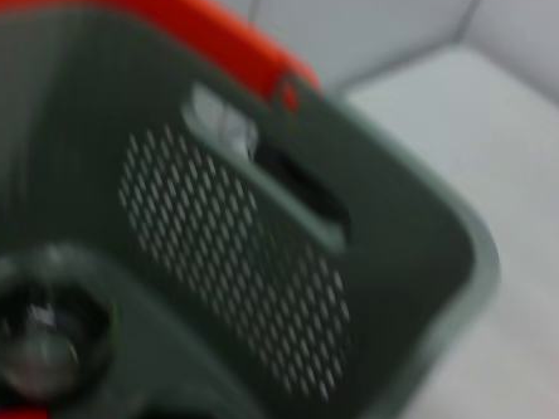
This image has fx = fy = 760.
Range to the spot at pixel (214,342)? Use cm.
Roughly 45.0 centimetres from the viewpoint.

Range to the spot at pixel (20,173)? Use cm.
Roughly 42.7 centimetres from the viewpoint.

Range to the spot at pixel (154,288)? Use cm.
Roughly 46.5 centimetres from the viewpoint.

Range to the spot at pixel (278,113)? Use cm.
Roughly 36.0 centimetres from the viewpoint.

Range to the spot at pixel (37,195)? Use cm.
Roughly 44.2 centimetres from the viewpoint.

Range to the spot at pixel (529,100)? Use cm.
Roughly 79.4 centimetres from the viewpoint.

